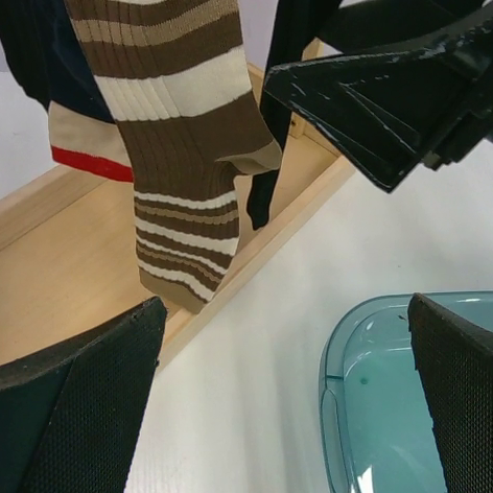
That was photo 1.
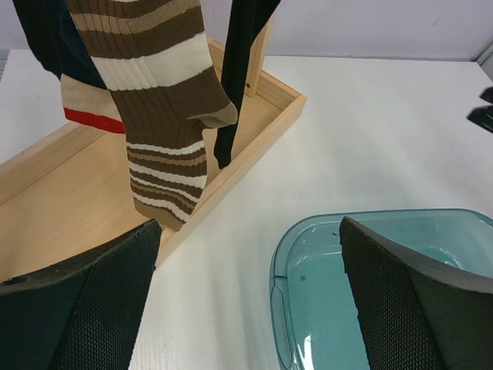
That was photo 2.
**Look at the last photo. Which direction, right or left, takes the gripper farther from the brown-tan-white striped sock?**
right

